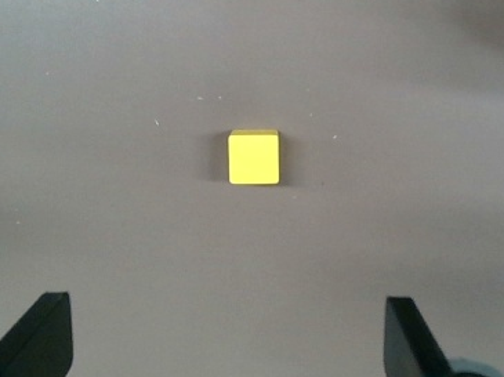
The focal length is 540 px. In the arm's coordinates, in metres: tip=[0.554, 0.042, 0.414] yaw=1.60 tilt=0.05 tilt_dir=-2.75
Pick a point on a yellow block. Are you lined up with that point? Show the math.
Yellow block: pixel (254, 148)
Where the gripper would land: (261, 150)
Gap right in the image ≈ -0.007 m
Gap up in the image ≈ 0.001 m
Image right, in the arm's axes = (cos(yaw), sin(yaw)) = (cos(1.60), sin(1.60)) = (-0.029, 1.000)
Image up, in the arm's axes = (-sin(yaw), cos(yaw)) = (-1.000, -0.029)
Move = gap right × image right + gap up × image up = -0.007 × (-0.029, 1.000) + 0.001 × (-1.000, -0.029) = (-0.001, -0.007) m
New position = tip + move = (0.554, 0.042) + (-0.001, -0.007) = (0.553, 0.035) m
Length of the move = √((-0.001)² + (-0.007)²) = 0.007 m
Lined up (within 0.02 m)? 0.007 < 0.02, so yes
